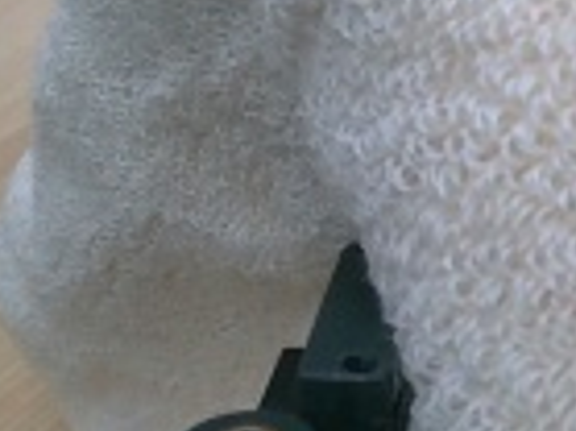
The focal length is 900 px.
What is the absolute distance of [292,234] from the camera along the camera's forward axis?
128 millimetres

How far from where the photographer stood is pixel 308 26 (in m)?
0.09

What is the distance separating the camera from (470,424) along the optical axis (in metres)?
0.07

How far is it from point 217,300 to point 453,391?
8.6 centimetres

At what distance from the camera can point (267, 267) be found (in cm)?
13.9

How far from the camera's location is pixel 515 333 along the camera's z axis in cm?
7.2

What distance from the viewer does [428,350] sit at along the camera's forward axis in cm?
7.7

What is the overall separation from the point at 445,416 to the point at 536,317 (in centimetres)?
1.2

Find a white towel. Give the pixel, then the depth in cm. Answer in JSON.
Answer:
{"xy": [561, 126], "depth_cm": 7.1}

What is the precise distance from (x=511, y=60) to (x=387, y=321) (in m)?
0.03

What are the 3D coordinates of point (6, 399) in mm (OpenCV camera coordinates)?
(-78, 53, 274)

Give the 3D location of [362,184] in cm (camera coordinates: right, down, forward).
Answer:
(0.7, -0.3, 8.2)

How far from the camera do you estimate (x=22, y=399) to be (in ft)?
0.90

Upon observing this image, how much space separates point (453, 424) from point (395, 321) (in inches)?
0.44

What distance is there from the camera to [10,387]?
27.6 centimetres
